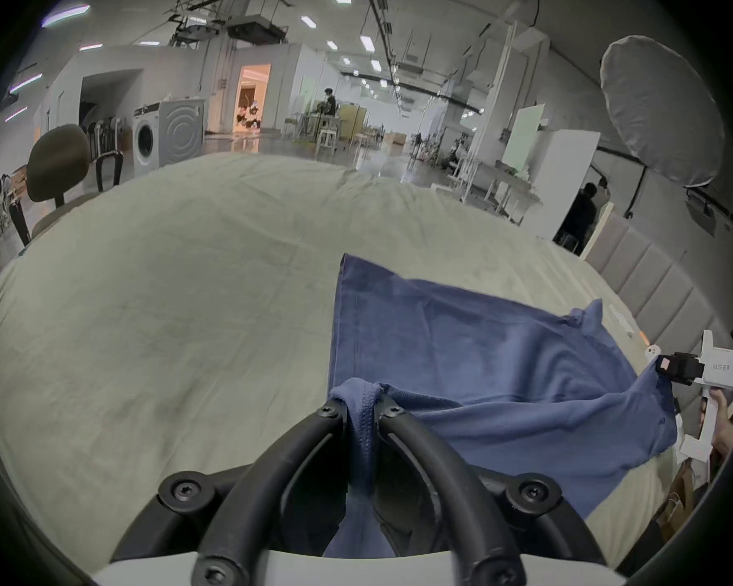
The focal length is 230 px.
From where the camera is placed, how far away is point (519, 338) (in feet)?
0.77

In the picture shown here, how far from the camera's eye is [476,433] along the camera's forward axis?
14.2 centimetres

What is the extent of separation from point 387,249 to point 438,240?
0.15 metres

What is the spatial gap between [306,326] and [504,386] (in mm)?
194

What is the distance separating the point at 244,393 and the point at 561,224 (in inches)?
124.99

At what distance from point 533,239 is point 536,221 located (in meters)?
2.55

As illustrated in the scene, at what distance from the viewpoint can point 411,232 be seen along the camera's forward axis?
0.44 meters

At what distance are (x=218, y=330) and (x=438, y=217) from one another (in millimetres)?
554

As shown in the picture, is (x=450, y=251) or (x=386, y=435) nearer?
(x=386, y=435)

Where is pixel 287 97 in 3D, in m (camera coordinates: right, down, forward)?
(-2.119, -5.372, 4.709)

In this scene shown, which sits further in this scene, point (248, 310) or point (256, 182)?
point (256, 182)

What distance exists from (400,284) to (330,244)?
122mm

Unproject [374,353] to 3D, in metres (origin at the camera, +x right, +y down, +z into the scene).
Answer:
(0.007, 0.052, 0.198)

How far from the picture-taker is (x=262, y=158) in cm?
73.1

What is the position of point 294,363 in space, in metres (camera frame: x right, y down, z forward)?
(-0.057, 0.056, 0.175)

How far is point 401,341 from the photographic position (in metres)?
0.21

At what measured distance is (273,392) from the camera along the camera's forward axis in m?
0.15

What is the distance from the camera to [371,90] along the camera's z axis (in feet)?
17.11

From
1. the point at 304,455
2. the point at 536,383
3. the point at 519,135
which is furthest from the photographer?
the point at 519,135

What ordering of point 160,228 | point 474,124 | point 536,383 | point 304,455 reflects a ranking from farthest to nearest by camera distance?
1. point 474,124
2. point 160,228
3. point 536,383
4. point 304,455

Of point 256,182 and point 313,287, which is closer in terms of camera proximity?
point 313,287

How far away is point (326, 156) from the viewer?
12.493ft

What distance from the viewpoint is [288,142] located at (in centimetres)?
448.3
